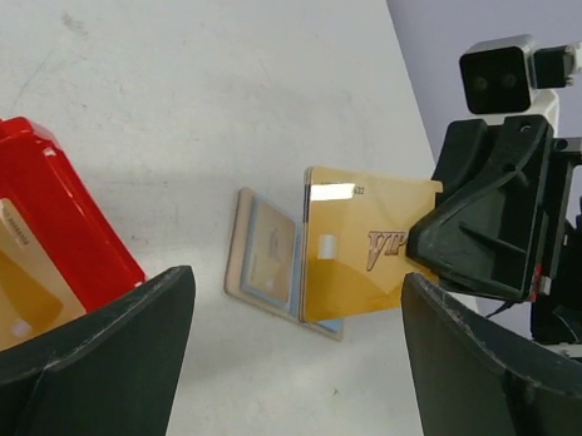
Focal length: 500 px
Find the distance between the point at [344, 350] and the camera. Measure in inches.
Around 19.7 in.
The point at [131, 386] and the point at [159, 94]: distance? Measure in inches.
Just about 13.9 in.
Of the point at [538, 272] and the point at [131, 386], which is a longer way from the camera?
The point at [538, 272] is deeper.
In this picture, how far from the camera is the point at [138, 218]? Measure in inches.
The point at [138, 218] sits about 14.4 in away.
